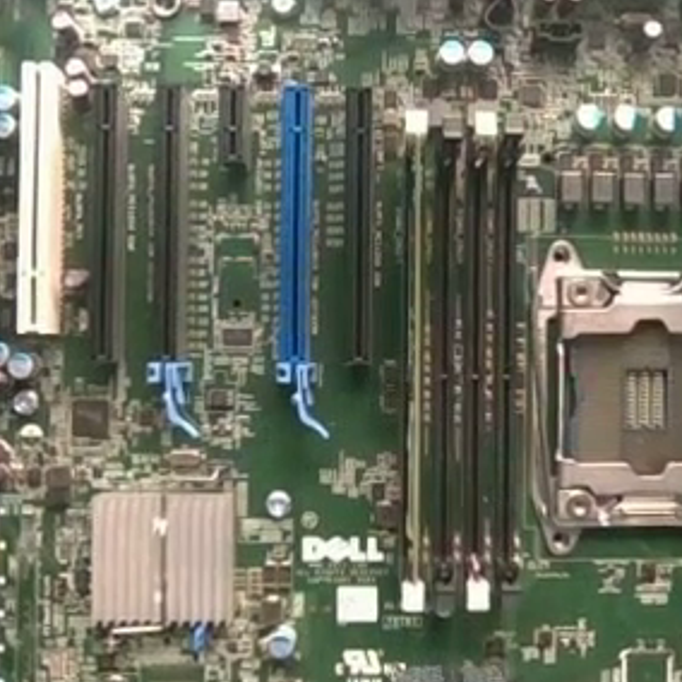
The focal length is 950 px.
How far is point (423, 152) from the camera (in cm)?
31.6
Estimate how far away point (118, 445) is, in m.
0.313
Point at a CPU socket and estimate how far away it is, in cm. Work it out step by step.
Pixel: (637, 428)
Endpoints: (644, 273), (647, 528)
Span in the image = √((647 − 644)² + (528 − 273)²) = 255 px
Real span ≈ 8.5 cm
Distance from the camera = focal length × real span ÷ span in the image = 950 × 8.5 ÷ 255 = 31.7 cm
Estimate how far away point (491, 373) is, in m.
0.316
